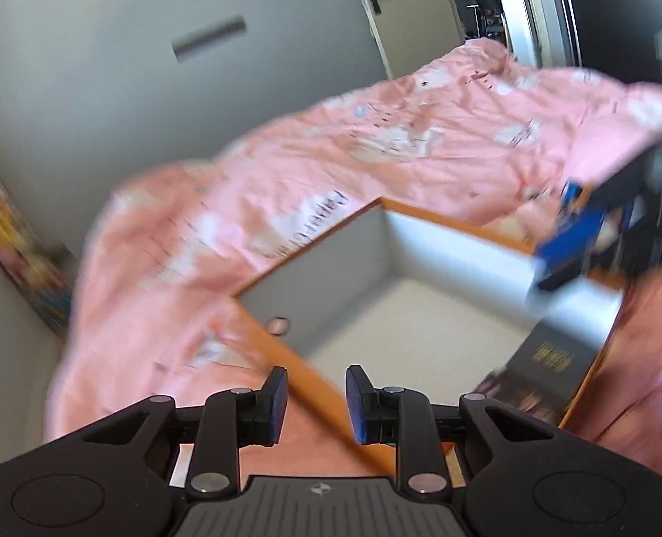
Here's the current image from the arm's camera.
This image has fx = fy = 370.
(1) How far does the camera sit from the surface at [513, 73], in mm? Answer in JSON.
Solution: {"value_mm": 1054}
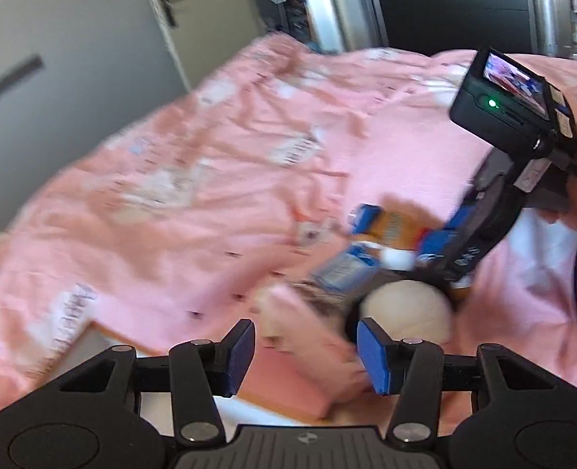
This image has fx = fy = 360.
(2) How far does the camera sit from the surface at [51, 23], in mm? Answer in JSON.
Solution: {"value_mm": 1415}
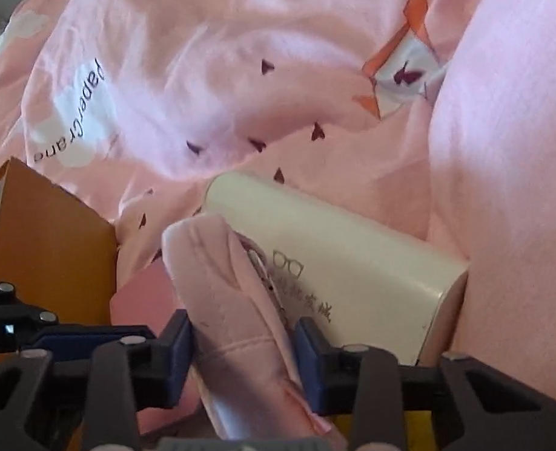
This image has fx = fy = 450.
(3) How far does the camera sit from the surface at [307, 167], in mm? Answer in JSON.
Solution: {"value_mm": 283}
